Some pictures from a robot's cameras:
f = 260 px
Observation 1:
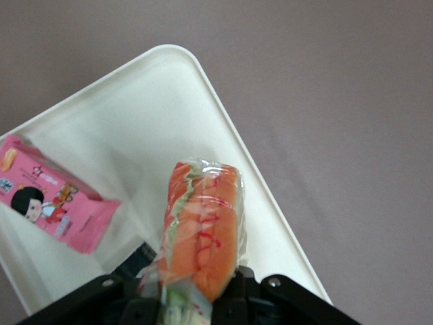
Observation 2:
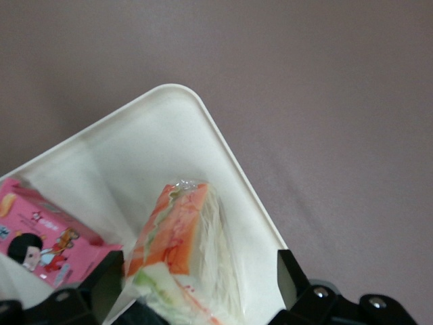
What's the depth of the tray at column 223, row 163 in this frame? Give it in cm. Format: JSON {"estimate_cm": 25.6}
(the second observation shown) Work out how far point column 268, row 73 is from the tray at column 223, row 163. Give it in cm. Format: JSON {"estimate_cm": 10.2}
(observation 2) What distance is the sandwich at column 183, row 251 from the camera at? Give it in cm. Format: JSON {"estimate_cm": 14.1}
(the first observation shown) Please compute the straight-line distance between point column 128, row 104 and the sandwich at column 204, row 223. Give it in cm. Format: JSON {"estimate_cm": 18.5}
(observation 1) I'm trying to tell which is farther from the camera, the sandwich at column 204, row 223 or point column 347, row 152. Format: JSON {"estimate": "point column 347, row 152"}
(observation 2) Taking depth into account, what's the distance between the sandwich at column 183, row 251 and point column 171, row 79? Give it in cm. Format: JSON {"estimate_cm": 18.2}
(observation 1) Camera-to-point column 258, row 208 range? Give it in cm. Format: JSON {"estimate_cm": 25.8}
